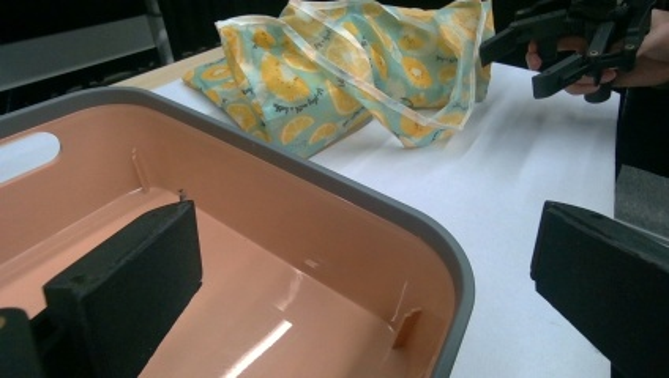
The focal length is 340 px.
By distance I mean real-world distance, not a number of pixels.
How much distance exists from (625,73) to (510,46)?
0.13m

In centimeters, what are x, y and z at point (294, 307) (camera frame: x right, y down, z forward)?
(-2.6, 7.5, 21.6)

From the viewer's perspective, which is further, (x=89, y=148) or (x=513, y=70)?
(x=513, y=70)

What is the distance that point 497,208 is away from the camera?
29.5 centimetres

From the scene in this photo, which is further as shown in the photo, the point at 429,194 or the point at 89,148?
the point at 429,194

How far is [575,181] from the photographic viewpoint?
12.90 inches

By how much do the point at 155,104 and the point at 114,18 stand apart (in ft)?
5.97

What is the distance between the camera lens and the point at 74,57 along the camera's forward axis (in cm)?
158.0

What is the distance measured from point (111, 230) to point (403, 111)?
0.883 ft

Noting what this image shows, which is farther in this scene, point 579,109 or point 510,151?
point 579,109

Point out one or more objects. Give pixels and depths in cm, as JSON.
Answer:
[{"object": "bag", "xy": [332, 71], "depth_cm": 30.9}, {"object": "bin wall", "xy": [371, 229], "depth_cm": 17.8}]

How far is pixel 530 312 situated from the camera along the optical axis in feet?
0.74

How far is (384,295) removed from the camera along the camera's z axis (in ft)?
0.66

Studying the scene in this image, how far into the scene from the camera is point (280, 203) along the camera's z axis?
0.696 feet

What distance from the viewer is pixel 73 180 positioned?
24.2 centimetres

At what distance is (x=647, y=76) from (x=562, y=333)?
1.032 feet

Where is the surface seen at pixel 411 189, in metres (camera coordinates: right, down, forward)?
(0.068, 0.000, 0.307)

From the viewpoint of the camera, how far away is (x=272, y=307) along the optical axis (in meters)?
0.21
